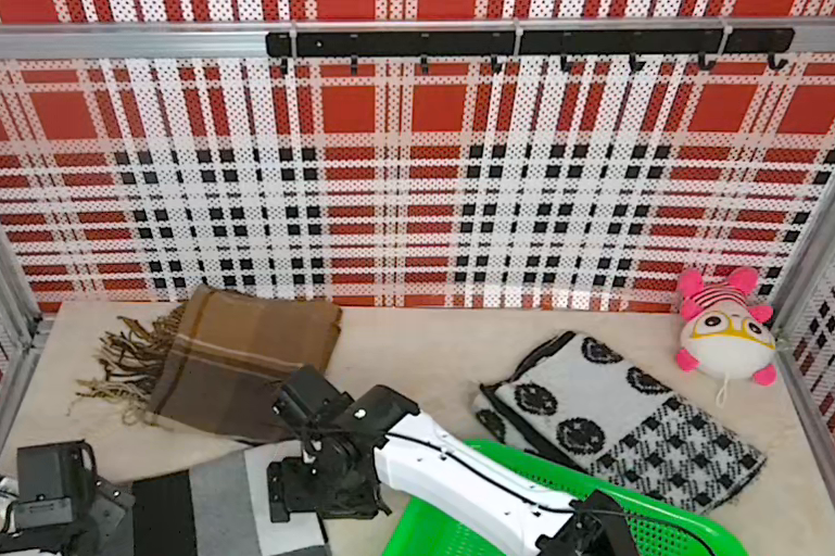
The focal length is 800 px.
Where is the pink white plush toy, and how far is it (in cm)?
(728, 333), 111.0 cm
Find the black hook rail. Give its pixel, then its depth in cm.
(425, 47), 89.9 cm
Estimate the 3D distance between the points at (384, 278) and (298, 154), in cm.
26.2
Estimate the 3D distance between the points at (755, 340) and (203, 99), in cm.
81.0
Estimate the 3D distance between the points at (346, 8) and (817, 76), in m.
0.58
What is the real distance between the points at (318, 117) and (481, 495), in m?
0.60
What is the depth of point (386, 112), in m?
1.02
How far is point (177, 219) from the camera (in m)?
1.16
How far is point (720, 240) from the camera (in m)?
1.18
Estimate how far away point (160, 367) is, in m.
1.14
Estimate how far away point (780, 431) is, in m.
1.09
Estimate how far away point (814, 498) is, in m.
1.04
